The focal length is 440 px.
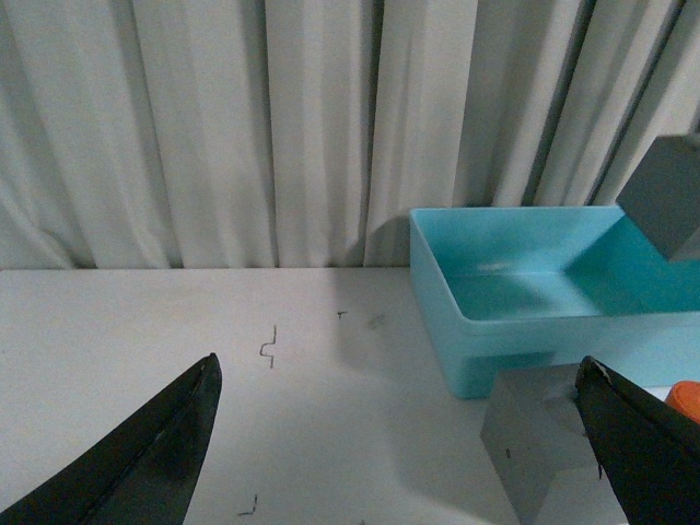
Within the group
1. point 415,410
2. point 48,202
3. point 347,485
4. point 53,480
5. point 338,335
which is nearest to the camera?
point 53,480

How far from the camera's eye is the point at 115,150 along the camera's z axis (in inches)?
19.77

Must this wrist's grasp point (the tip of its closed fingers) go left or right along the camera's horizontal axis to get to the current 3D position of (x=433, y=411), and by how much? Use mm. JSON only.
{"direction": "right", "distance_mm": 70}

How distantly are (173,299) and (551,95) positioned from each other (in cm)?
52.3

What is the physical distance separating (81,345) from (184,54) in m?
0.335

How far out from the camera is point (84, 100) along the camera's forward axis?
0.467m

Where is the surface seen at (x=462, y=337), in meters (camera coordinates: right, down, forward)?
(0.096, 0.058, 0.372)

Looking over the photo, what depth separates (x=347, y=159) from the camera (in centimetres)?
52.9

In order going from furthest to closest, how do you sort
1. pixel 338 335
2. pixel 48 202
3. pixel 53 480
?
pixel 48 202, pixel 338 335, pixel 53 480

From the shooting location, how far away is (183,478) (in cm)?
8.3

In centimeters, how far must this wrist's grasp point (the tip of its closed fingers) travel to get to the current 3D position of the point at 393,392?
34.7

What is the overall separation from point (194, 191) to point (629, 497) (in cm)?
53.7

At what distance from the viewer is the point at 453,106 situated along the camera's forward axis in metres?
0.492

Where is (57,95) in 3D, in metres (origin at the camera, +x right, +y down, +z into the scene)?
(-0.313, -0.185, 0.462)

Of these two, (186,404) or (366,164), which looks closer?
(186,404)

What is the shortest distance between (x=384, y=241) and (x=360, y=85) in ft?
0.671

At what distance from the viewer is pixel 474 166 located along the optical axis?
557 mm

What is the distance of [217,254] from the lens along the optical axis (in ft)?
1.974

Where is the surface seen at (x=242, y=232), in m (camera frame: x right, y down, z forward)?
(-0.143, -0.049, 0.583)

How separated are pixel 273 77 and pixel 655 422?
0.471 m

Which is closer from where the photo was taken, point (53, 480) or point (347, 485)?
point (53, 480)

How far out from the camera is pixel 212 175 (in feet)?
1.735

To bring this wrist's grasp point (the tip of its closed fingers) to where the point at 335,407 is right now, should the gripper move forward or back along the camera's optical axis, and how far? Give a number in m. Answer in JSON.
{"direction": "forward", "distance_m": 0.314}

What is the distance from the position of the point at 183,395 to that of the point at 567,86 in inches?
22.50

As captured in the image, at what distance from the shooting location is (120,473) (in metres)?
0.065

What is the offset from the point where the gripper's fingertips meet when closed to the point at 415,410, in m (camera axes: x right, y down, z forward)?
(0.053, 0.113, 0.311)

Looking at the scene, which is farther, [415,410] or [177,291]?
[177,291]
